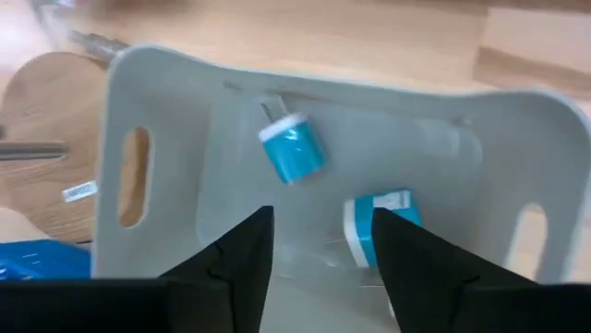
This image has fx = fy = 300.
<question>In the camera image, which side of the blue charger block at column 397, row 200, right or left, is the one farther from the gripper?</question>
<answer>Right</answer>
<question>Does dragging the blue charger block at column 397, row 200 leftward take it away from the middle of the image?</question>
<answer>No</answer>
